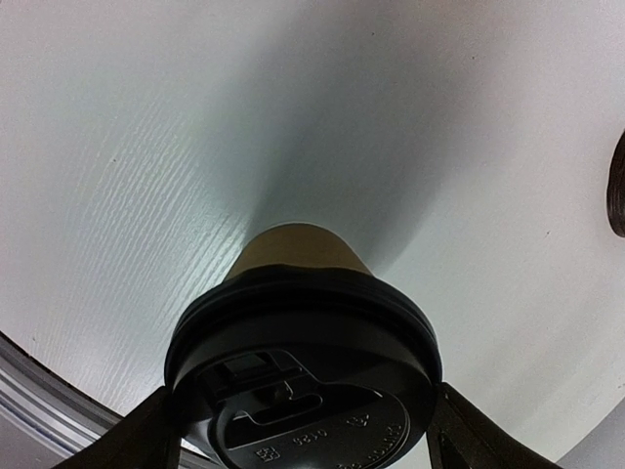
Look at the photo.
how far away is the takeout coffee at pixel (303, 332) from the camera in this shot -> about 7.3 cm
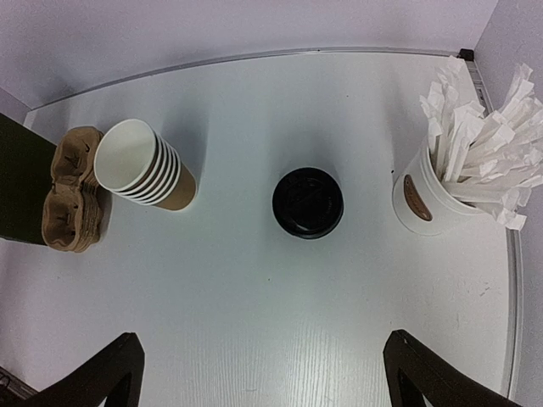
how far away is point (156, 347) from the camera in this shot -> about 39.1 cm
